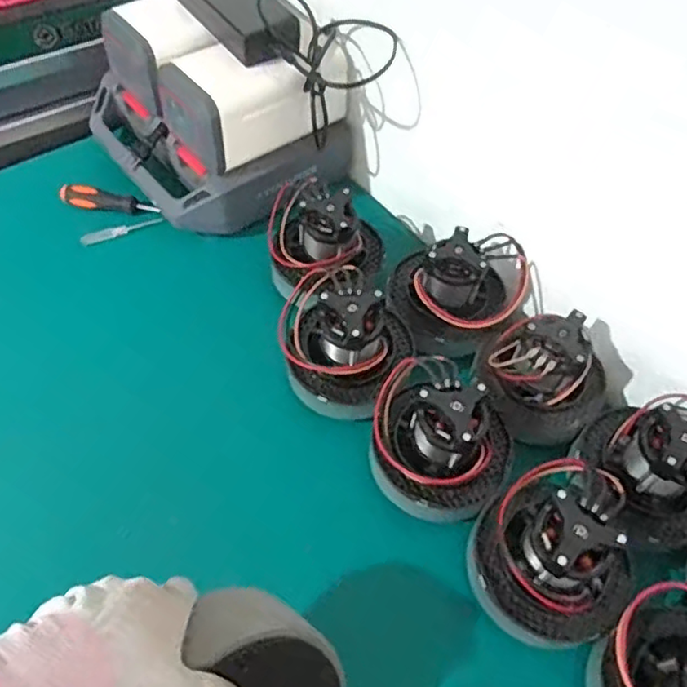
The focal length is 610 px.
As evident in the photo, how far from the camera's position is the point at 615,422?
580 millimetres

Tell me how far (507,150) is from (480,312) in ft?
0.62

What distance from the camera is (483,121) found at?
692 millimetres

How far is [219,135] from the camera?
0.65 meters

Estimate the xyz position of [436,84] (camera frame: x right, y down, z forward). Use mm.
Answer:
(108, -302, 716)

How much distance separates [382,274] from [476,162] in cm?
17.3

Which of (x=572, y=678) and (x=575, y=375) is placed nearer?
(x=572, y=678)

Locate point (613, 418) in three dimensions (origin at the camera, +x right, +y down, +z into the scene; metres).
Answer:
(0.257, 0.072, 0.582)

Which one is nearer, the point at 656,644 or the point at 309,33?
the point at 656,644

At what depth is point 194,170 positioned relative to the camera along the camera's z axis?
2.415ft

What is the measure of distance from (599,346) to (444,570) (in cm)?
27.3

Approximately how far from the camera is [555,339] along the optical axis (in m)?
0.56

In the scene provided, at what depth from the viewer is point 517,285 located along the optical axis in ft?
2.13

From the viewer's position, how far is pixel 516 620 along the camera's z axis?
485 mm

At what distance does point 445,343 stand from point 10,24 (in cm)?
67.3

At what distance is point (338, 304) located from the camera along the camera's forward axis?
0.57 m

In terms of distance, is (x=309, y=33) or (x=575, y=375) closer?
(x=575, y=375)

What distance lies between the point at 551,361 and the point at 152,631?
1.279 ft

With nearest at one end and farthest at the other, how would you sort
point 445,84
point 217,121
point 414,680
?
point 414,680
point 217,121
point 445,84

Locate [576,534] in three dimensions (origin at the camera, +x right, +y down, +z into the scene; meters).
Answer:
(0.171, 0.141, 0.451)

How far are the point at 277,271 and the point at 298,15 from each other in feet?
0.94

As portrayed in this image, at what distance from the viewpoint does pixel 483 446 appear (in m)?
0.54

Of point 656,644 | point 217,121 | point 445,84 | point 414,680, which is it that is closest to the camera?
point 656,644
